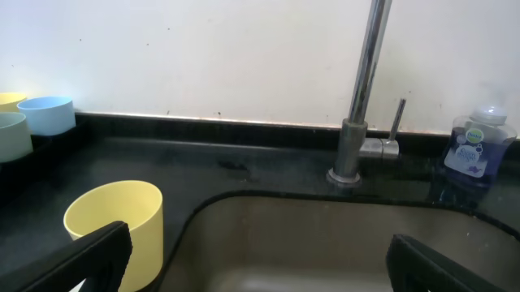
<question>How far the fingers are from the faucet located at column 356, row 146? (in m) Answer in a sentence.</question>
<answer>The gap between the jaw tips and the faucet located at column 356, row 146 is about 0.334 meters.</answer>
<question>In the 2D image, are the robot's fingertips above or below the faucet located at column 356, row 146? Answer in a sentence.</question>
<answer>In the 2D image, the robot's fingertips are below the faucet located at column 356, row 146.</answer>
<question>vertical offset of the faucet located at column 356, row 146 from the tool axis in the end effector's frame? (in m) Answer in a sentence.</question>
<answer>In gripper coordinates, the vertical correction needed to align with the faucet located at column 356, row 146 is 0.108 meters down.</answer>
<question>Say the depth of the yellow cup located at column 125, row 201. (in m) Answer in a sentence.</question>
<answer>The distance between the lens and the yellow cup located at column 125, row 201 is 0.268 meters.</answer>
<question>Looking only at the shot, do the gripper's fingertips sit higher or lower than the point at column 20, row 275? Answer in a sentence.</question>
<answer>In the shot, the gripper's fingertips appear higher than the point at column 20, row 275.</answer>
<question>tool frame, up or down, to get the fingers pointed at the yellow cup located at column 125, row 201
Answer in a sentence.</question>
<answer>For pointing at the yellow cup located at column 125, row 201, the required vertical shift in the gripper frame is down.</answer>
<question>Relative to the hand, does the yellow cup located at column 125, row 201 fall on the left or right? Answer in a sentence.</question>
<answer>To bring the tool in line with the yellow cup located at column 125, row 201, nudge it left.</answer>
